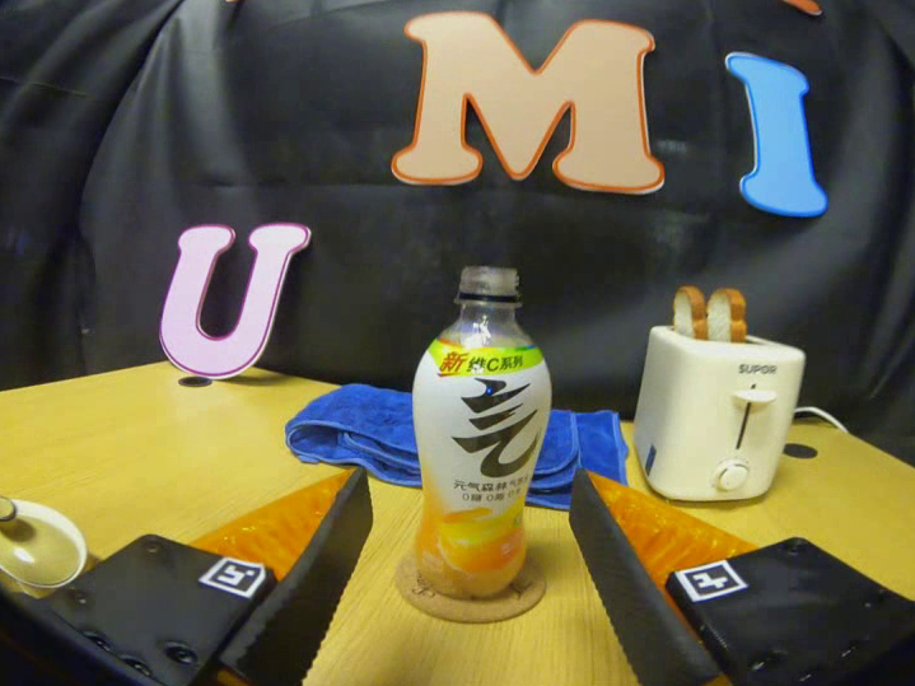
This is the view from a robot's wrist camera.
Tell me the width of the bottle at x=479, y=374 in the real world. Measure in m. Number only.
0.055

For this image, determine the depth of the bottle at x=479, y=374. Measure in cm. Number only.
15.1

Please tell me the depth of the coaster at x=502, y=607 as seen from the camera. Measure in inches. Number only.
7.2

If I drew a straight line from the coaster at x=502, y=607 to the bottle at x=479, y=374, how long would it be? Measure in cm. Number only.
18.2

